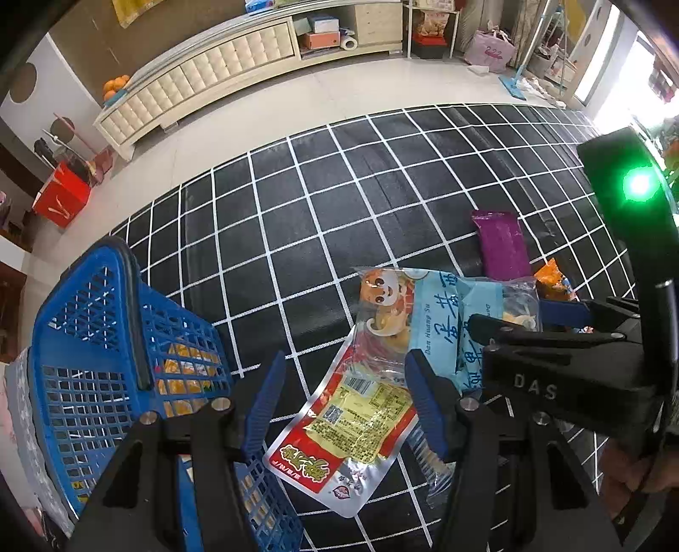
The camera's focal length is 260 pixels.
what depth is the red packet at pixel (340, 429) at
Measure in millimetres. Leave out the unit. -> 174
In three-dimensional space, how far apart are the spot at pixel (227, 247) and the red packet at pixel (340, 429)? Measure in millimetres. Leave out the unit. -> 195
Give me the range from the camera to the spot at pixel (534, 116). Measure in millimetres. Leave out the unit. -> 272
